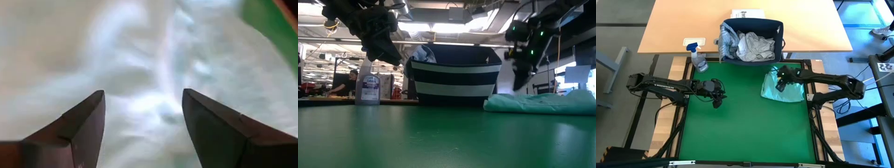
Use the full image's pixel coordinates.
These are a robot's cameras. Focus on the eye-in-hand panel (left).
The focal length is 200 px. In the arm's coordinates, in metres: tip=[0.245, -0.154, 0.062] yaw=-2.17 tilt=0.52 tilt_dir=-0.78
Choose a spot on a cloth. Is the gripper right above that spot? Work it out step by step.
Cloth: pixel (137, 50)
Where the gripper would land: (128, 101)
Offset right in the image ≈ 0.008 m
Offset up in the image ≈ 0.047 m
Image right, in the arm's axes = (cos(yaw), sin(yaw)) = (cos(-2.17), sin(-2.17)) = (-0.564, -0.826)
Image up, in the arm's axes = (-sin(yaw), cos(yaw)) = (0.826, -0.564)
Move = offset right × image right + offset up × image up = 0.008 × (-0.564, -0.826) + 0.047 × (0.826, -0.564) = (0.034, -0.033) m
New position = tip + move = (0.245, -0.154) + (0.034, -0.033) = (0.279, -0.187) m
Length of the move = √(0.034² + (-0.033)²) = 0.047 m
Lined up (within 0.02 m)? 0.047 ≥ 0.02, so no
